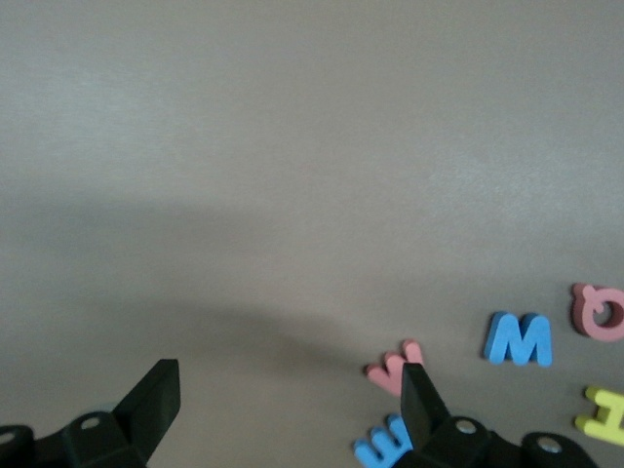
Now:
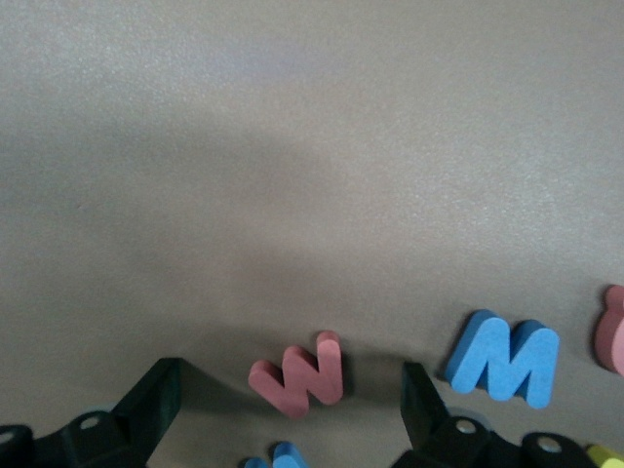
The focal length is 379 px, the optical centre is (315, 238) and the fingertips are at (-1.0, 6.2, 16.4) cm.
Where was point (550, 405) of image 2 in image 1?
[553, 362]
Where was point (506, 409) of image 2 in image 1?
[526, 370]
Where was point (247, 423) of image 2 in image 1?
[368, 404]
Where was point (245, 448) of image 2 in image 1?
[368, 421]
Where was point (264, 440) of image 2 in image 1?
[380, 414]
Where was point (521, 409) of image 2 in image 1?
[535, 369]
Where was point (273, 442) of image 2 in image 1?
[386, 414]
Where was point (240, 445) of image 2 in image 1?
[365, 419]
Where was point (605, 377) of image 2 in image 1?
[585, 341]
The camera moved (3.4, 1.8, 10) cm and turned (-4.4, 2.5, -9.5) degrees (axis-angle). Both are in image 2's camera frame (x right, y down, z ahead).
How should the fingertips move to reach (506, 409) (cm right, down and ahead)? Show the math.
Same point in image 1: (526, 370)
Lens distortion: small
With the camera's turn undone = (526, 370) rotated by (4.4, -2.5, 9.5) degrees = (479, 366)
Parallax in y = 366 - 409 = -43 px
Pixels from centre = 366 - 238 = 128 px
Depth = (focal length * move down - pixels from centre * move ahead) / parallax = (379 * 1.8 - 128 * 10) / (-43) = (682.2 - 1280) / (-43) = -597.8 / (-43) = 13.9 cm
Right of the camera = (x - centre x) * depth / focal length = (506 - 315) * 13.9 / 379 = 7.0 cm
Down from the camera = (y - centre y) * depth / focal length = (409 - 238) * 13.9 / 379 = 6.3 cm
From the fingertips = (right, down, depth) - fingertips = (7.0, 6.3, 13.9) - (-1.0, 6.2, 16.4) = (8.0, 0.1, -2.5) cm
Between the fingers? no
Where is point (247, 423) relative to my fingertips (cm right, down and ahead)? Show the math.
Same point in image 1: (368, 404)
Lens distortion: small
With the camera's turn undone = (368, 404) rotated by (4.4, -2.5, 9.5) degrees = (325, 375)
Parallax in x = 325 - 247 = 78 px
Pixels from centre = 325 - 315 = 10 px
Depth = (focal length * move right - pixels from centre * move ahead) / parallax = (379 * 3.4 - 10 * 10) / 78 = (1288.6 - 100) / 78 = 1188.6 / 78 = 15.2 cm
Right of the camera = (x - centre x) * depth / focal length = (247 - 315) * 15.2 / 379 = -2.7 cm
Down from the camera = (y - centre y) * depth / focal length = (423 - 238) * 15.2 / 379 = 7.4 cm
From the fingertips = (right, down, depth) - fingertips = (-2.7, 7.4, 15.2) - (-1.0, 6.2, 16.4) = (-1.7, 1.2, -1.2) cm
Between the fingers? maybe
